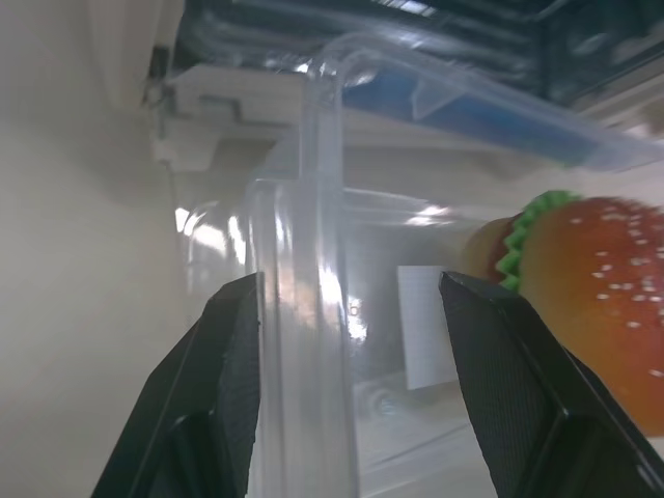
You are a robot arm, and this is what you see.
sensor-to-pixel (420, 40) distance: 17.2 cm
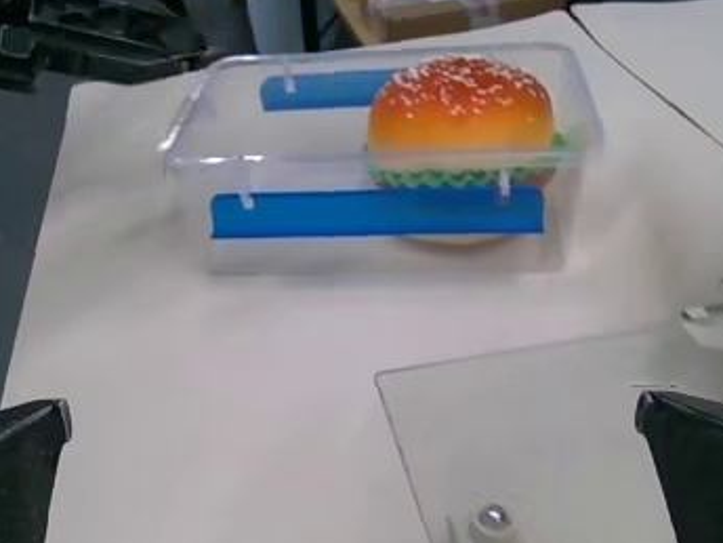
sensor-to-pixel (377, 520) distance: 27.5 cm
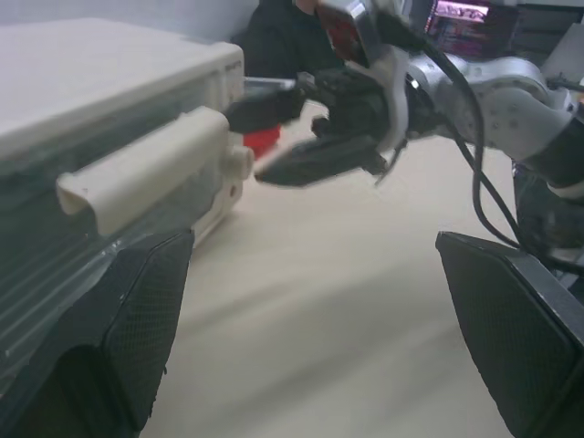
sensor-to-pixel (125, 309) distance: 6.2 cm
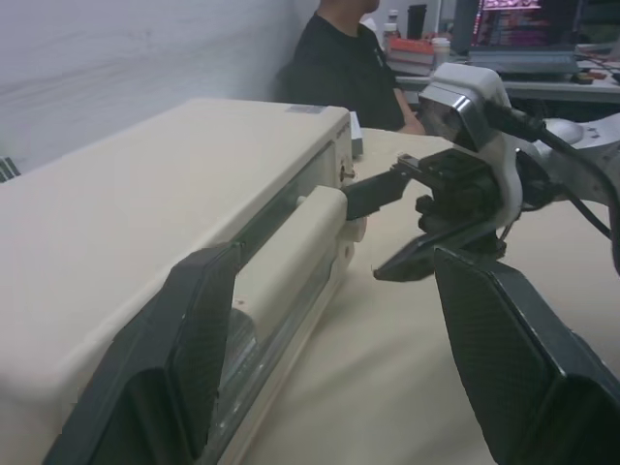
sensor-to-pixel (271, 240) distance: 22.2 cm
